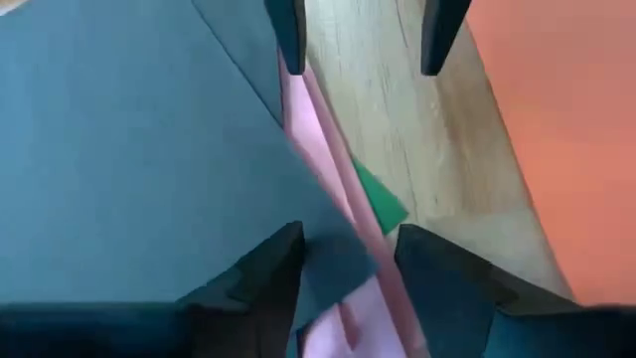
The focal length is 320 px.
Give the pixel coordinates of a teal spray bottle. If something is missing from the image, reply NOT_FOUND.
NOT_FOUND
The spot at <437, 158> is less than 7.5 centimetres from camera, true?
No
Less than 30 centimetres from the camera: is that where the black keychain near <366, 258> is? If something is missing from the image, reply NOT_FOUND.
NOT_FOUND
